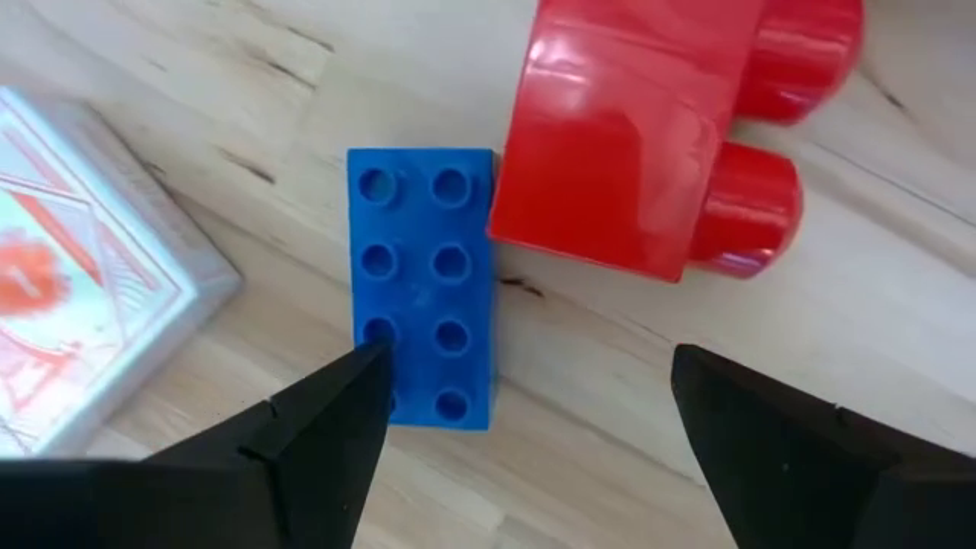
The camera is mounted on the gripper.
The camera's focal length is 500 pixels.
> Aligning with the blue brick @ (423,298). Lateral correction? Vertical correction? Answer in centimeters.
Left 2.5 cm, up 1.4 cm.
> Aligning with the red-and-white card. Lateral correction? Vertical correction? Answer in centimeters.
Left 11.0 cm, up 0.7 cm.
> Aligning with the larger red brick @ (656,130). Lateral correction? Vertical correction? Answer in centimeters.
Right 1.8 cm, up 5.0 cm.
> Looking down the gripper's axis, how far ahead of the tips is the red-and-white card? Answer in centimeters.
1.3 cm.
